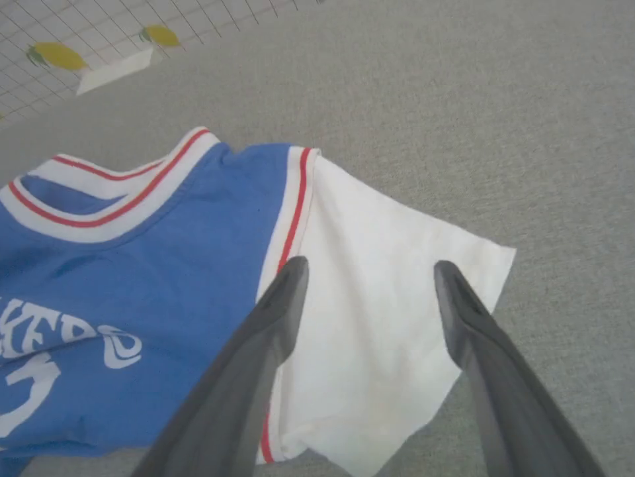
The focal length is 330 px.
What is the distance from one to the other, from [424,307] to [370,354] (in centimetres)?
3.4

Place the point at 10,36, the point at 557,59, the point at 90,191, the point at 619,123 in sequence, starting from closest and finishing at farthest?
the point at 619,123
the point at 557,59
the point at 90,191
the point at 10,36

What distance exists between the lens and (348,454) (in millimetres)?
143

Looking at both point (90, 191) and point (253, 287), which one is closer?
point (253, 287)

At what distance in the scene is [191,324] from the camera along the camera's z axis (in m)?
0.187

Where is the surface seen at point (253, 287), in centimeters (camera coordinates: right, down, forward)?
(-3.4, 2.7, 18.4)

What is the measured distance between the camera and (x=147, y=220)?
0.738 feet

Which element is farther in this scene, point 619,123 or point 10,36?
point 10,36

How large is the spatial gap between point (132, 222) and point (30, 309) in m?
0.076

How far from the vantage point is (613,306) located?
12.9 centimetres

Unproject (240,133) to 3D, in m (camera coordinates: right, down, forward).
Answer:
(-0.055, -0.076, 0.245)

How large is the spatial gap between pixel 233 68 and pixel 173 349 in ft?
0.759

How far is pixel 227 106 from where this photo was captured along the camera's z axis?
0.873ft

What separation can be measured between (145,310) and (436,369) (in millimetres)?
161

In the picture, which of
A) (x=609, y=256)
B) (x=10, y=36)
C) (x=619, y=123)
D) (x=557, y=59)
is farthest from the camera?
(x=10, y=36)

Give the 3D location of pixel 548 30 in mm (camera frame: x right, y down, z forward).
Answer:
(155, -141, 197)

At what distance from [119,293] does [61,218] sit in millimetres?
77

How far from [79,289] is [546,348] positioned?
0.273 metres

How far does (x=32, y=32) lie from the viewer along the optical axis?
76.6cm

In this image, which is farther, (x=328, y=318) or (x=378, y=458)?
(x=328, y=318)

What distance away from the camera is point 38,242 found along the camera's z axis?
0.240 m

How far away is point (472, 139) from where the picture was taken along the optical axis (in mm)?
180

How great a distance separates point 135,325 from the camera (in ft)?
0.624
